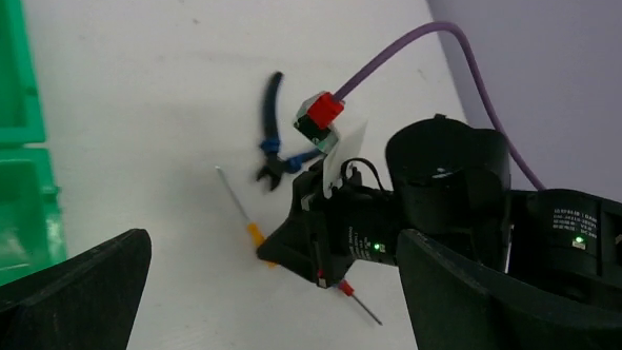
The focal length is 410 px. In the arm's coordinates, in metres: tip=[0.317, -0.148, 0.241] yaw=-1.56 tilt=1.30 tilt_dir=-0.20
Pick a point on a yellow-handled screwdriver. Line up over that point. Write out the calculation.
Yellow-handled screwdriver: at (258, 238)
Spot straight below the gripper: (108, 295)
Offset right in the image ≈ 0.141 m
Offset up in the image ≈ 0.065 m
Image right, in the arm's axes = (cos(yaw), sin(yaw)) = (cos(-1.56), sin(-1.56)) = (0.011, -1.000)
Image up, in the arm's axes = (-sin(yaw), cos(yaw)) = (1.000, 0.011)
Move = offset right * image right + offset up * image up = 0.141 * (0.011, -1.000) + 0.065 * (1.000, 0.011) = (0.067, -0.140) m
Target = tip + move = (0.317, -0.148) + (0.067, -0.140) = (0.384, -0.288) m
Distance to move = sqrt(0.067^2 + (-0.140)^2) = 0.155 m
Lined up before moving (within 0.02 m)? 0.155 >= 0.02, so no
